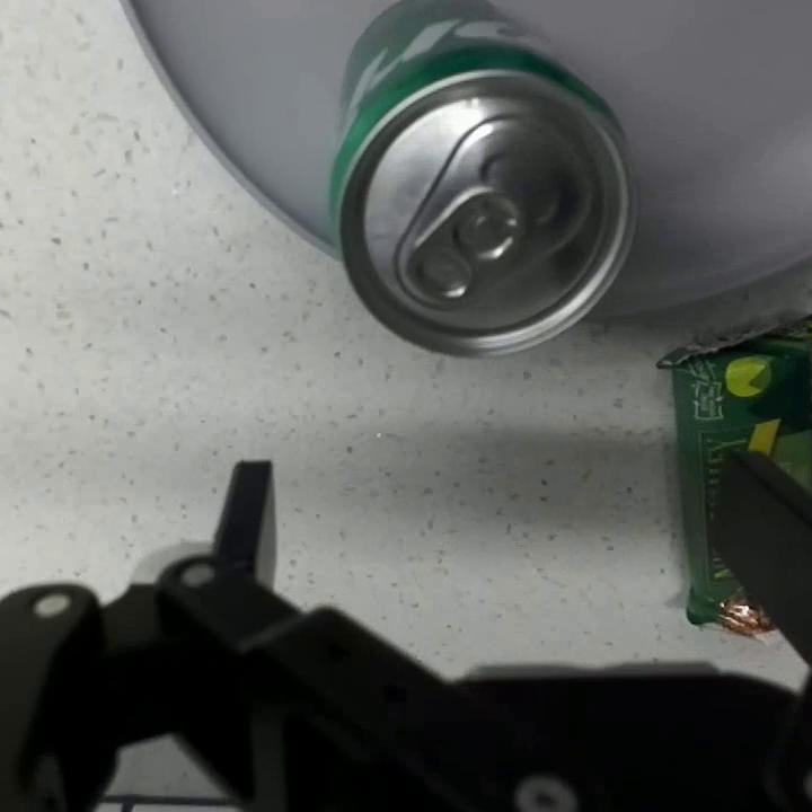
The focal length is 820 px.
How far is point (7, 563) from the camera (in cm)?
32.5
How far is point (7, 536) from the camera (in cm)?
31.8
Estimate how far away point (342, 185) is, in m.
0.14
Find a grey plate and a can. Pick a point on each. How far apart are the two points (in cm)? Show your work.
Grey plate: pixel (802, 105), depth: about 23.7 cm
Can: pixel (482, 187), depth: about 14.4 cm
Gap across the image: about 11.8 cm
Depth gap = 23.7 - 14.4 = 9.3 cm
Straight-line distance = sqrt(gap across the image^2 + depth gap^2) = sqrt(11.8^2 + 9.3^2) = 15.0 cm
